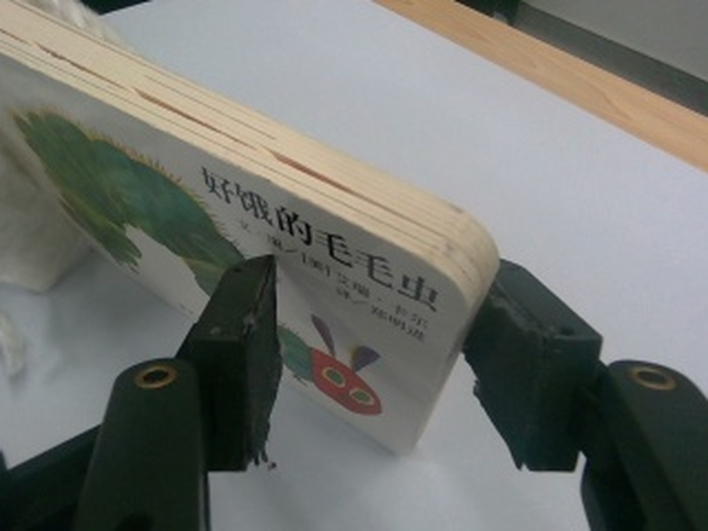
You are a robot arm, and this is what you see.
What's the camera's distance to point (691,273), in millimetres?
239 mm
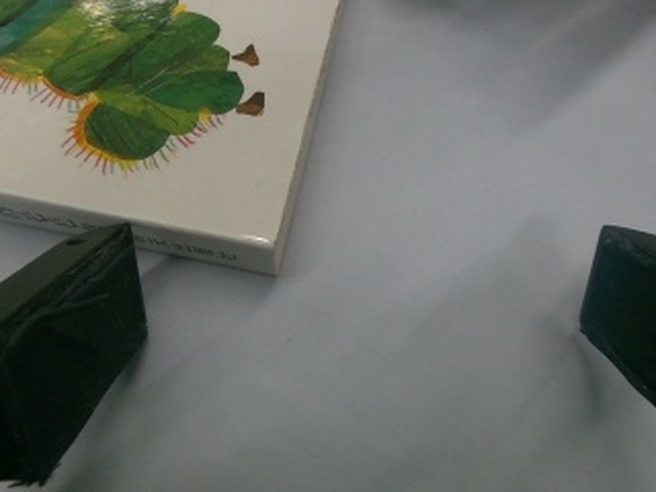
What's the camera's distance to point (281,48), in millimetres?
106 mm
